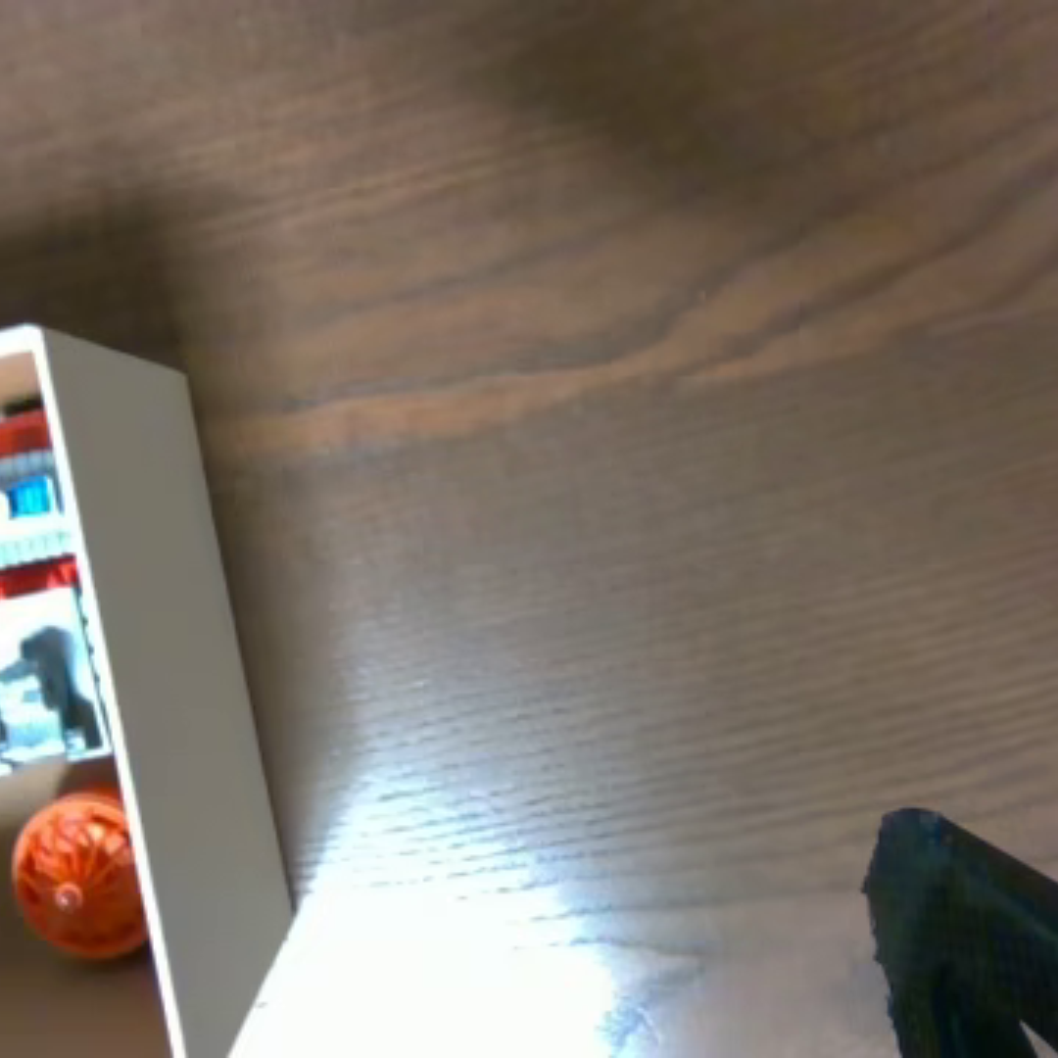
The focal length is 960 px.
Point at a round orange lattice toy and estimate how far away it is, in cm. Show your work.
Position in the image: (74, 856)
Opposite edges: (61, 802), (89, 955)
Size in the image = sqrt((89 - 61)^2 + (955 - 802)^2) = 156 px
Actual size ≈ 4.6 cm
Depth = focal length * actual size / size in the image = 960 * 4.6 / 156 = 28.3 cm
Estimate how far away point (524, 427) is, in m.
0.302
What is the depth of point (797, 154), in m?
0.290
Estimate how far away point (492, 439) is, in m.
0.303
